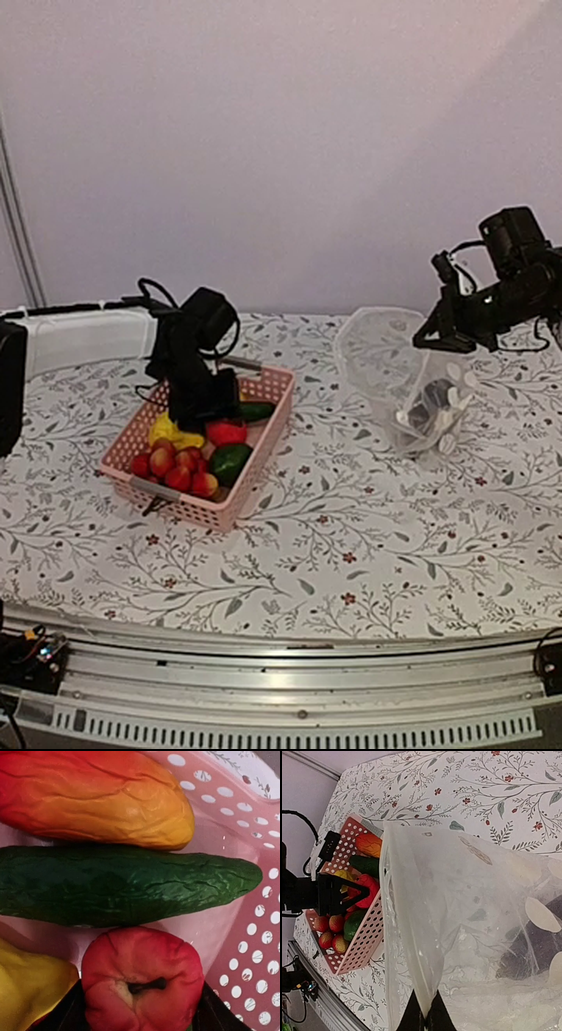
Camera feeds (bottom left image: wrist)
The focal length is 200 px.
> Does the end effector need a leftward or rightward shift to align with the green cucumber near (107, 885)?
left
> Does the end effector need a leftward or rightward shift to align with the yellow pepper near (7, 984)?
left
> What's the distance from the claw tips to the red tomato near (142, 978)?
around 2.2 centimeters
> What advance is still needed to bring the fingertips level with the green cucumber near (107, 885)?
around 0.9 centimeters
